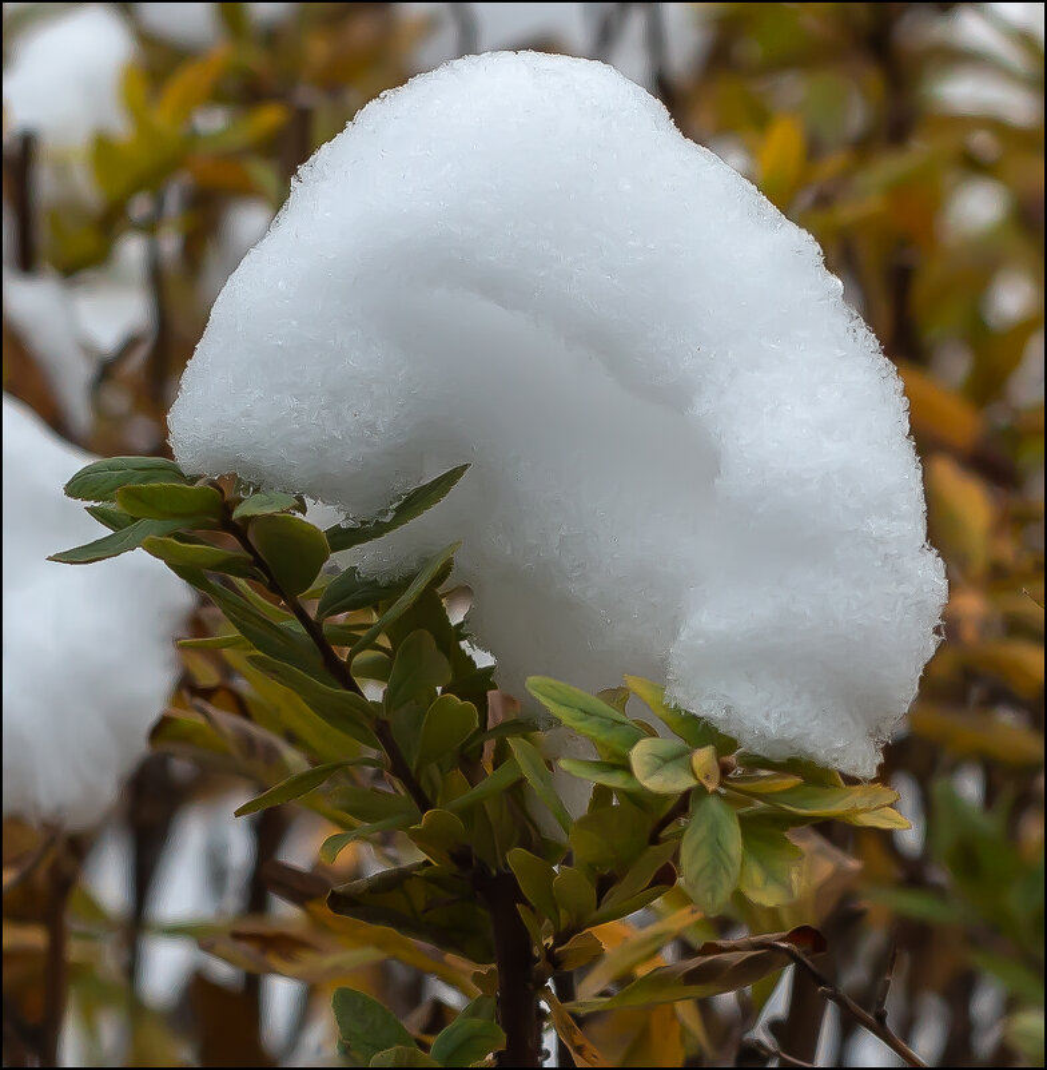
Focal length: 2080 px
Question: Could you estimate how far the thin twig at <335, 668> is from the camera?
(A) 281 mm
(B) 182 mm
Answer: (A) 281 mm

